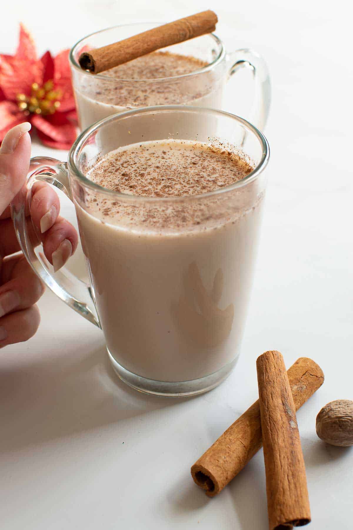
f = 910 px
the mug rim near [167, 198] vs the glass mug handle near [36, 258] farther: the glass mug handle
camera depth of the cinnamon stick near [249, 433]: 37.1 cm
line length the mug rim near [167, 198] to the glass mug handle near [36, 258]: 9.3 cm
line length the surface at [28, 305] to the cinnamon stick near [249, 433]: 12.5 cm
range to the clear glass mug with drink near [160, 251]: 35.4 cm
